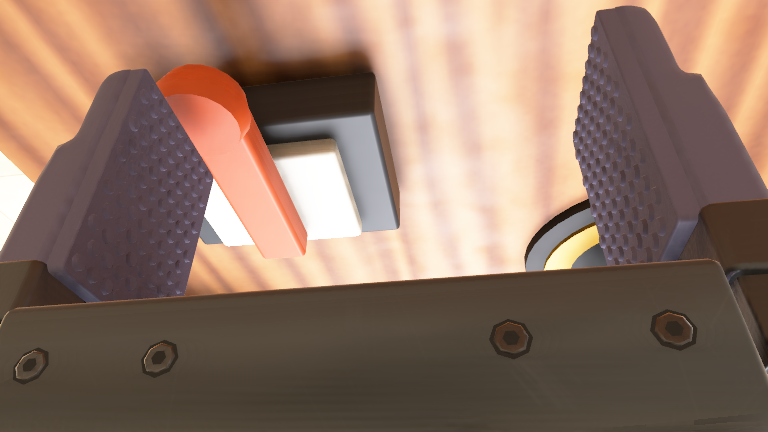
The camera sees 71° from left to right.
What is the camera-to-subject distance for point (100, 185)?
10.0 cm

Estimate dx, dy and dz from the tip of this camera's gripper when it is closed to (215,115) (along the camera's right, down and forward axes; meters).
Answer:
(-0.043, -0.001, 0.018)

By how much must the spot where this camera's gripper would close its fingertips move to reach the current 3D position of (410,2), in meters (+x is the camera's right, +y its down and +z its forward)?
(0.011, -0.042, 0.043)

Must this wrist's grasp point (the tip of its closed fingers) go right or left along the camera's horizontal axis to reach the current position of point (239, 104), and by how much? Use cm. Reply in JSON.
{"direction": "left", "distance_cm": 3.7}

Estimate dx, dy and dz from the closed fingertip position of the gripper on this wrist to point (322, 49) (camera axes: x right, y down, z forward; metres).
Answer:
(-0.019, -0.031, 0.058)

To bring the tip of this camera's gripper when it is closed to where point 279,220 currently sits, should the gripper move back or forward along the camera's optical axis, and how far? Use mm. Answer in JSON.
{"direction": "forward", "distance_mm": 67}

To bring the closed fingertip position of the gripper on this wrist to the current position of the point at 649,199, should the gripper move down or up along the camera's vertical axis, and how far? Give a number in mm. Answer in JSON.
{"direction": "down", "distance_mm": 23}

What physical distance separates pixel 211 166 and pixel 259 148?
1.6cm

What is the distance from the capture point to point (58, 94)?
204 mm

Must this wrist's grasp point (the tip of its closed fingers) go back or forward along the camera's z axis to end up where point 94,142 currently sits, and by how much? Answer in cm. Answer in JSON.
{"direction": "back", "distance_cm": 2.3}

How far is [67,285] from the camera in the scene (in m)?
0.093

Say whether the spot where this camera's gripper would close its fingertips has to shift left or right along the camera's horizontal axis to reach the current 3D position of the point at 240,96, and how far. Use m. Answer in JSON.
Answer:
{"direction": "left", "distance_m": 0.037}

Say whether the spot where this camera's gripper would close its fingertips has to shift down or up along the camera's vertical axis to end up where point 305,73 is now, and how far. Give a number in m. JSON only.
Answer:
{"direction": "up", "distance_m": 0.025}

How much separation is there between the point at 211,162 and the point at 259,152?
0.050ft

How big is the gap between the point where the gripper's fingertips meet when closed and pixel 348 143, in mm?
64

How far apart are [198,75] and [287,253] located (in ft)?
0.290

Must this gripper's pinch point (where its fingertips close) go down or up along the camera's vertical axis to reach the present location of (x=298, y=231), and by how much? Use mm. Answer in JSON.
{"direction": "down", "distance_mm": 32}

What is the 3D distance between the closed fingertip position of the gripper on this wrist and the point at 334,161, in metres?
0.062

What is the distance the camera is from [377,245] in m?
0.285

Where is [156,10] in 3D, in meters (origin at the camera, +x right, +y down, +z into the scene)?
(-0.073, -0.066, 0.175)
